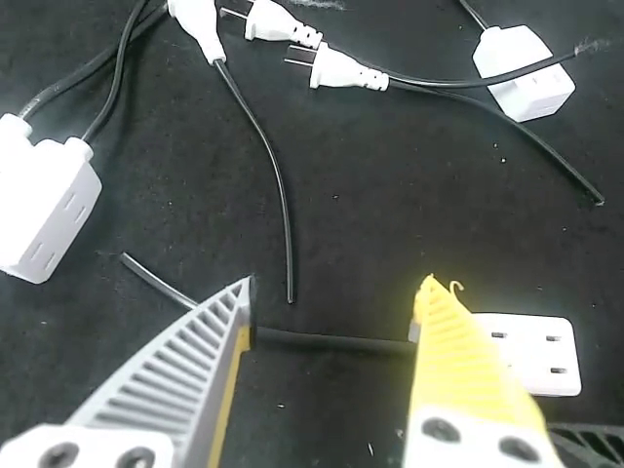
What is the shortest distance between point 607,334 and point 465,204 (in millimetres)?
83

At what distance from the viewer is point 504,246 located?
8.09 inches

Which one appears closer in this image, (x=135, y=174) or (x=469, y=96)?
(x=135, y=174)

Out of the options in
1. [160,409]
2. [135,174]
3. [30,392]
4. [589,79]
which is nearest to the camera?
[160,409]

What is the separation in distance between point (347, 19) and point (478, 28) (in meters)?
0.076

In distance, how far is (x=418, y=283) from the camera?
193 millimetres

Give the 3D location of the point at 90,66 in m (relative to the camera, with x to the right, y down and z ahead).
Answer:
(-0.098, -0.075, 0.208)

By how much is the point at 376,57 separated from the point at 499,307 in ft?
0.463

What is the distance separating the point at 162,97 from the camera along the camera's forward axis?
0.212 m

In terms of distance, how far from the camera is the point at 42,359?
164mm

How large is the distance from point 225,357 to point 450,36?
22.7 centimetres

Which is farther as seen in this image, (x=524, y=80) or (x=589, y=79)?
(x=589, y=79)

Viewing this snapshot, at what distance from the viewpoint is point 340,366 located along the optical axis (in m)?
0.176

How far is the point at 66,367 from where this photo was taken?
0.164 metres

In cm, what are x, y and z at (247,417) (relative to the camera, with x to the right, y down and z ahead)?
(-2.0, 7.1, 16.5)

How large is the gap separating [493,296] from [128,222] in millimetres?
161

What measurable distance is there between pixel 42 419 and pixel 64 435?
0.106 m

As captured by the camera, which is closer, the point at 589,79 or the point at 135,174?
the point at 135,174

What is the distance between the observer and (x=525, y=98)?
0.717 feet

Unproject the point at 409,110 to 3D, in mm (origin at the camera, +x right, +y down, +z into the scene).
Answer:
(56, -59, 227)

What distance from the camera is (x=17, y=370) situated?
0.530 ft

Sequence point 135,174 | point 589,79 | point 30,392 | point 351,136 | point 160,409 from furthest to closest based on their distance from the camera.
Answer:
point 589,79, point 351,136, point 135,174, point 30,392, point 160,409

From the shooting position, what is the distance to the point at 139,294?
176 millimetres
